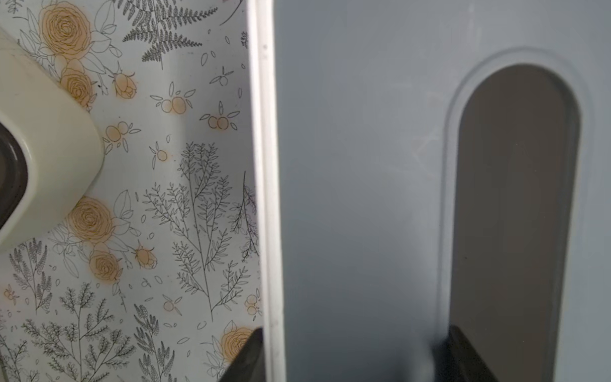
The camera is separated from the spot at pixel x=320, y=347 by 3.3 in.
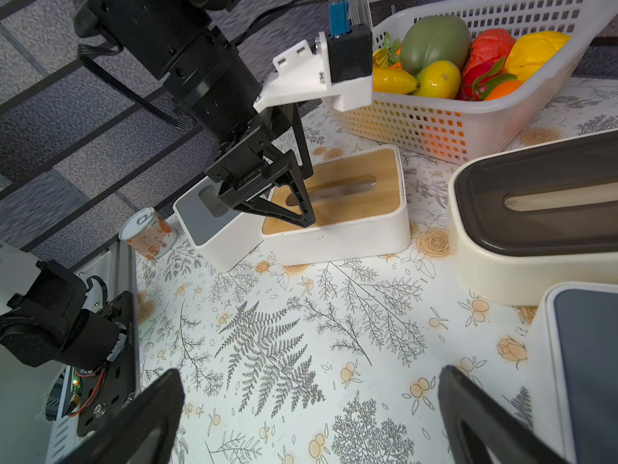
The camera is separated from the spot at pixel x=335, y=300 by 11.8 in.
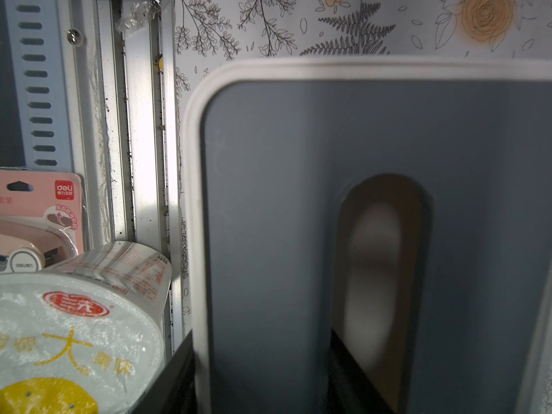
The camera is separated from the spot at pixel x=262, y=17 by 7.2 in.
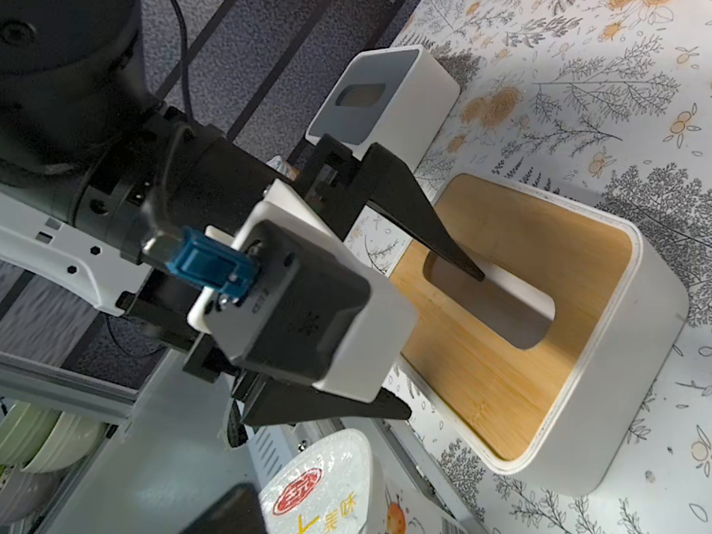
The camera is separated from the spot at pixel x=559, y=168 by 13.5 in.
